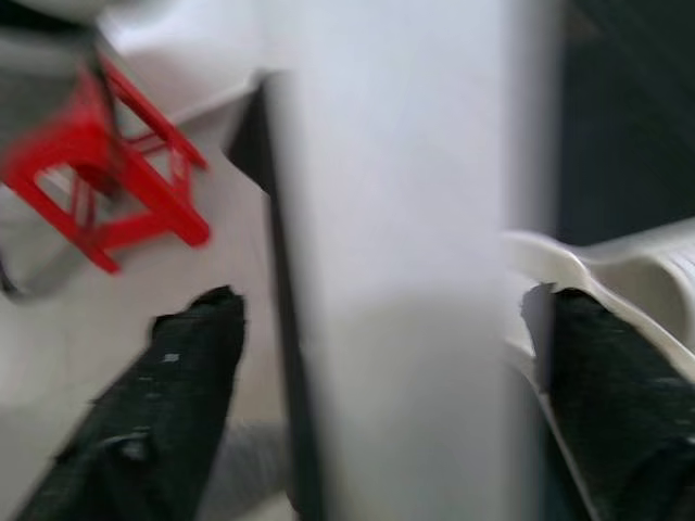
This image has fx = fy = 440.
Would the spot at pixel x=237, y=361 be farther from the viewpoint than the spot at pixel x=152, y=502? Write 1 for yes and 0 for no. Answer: 1
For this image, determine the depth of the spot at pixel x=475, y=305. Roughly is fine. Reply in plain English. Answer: Maybe 68 millimetres.
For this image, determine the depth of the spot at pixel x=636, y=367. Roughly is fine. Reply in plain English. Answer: Roughly 69 millimetres.
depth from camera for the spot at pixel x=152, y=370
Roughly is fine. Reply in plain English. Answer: Approximately 70 millimetres.
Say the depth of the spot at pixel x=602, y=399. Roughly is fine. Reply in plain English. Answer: Somewhere near 83 millimetres.
